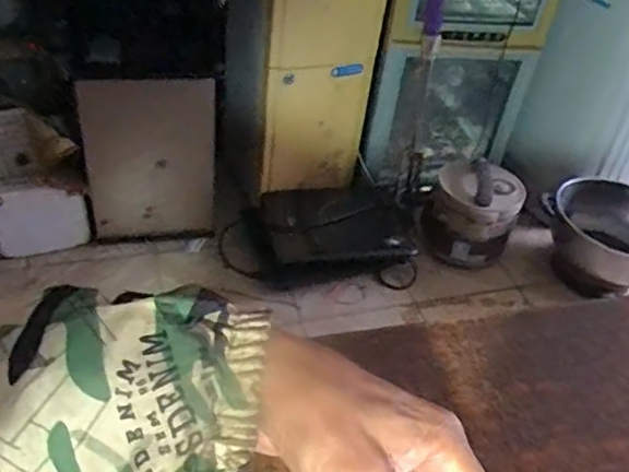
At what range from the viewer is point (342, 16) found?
134.0cm

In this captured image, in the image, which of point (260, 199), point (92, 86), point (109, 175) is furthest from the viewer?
point (260, 199)

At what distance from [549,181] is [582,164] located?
94mm

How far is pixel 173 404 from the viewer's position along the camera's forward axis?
25.1 cm

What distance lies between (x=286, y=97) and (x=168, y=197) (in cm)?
36.6

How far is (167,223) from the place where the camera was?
4.974ft

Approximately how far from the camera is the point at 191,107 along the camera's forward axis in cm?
141.8

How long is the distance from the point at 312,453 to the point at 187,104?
4.115 ft

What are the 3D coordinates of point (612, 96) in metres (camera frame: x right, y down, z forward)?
(0.743, -0.347, 1.569)

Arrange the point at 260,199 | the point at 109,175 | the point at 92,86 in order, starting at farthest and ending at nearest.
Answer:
the point at 260,199
the point at 109,175
the point at 92,86

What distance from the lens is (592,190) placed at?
1666 mm

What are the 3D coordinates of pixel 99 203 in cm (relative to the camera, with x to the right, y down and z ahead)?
(-49.8, -7.5, 146.0)

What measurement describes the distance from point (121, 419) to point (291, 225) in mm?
1363

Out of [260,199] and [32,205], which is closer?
[32,205]

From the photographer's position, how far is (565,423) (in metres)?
0.377

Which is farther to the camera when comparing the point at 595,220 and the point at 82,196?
the point at 595,220

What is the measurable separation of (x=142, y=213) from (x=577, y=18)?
1.120m

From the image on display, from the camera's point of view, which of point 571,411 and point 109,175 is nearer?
point 571,411

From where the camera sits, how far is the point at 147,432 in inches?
9.93

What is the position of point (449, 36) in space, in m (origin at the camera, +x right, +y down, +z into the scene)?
(0.303, -0.448, 1.414)

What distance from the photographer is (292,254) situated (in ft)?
5.260

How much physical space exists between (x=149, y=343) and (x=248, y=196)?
1320 millimetres

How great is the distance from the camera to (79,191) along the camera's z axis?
55.88 inches
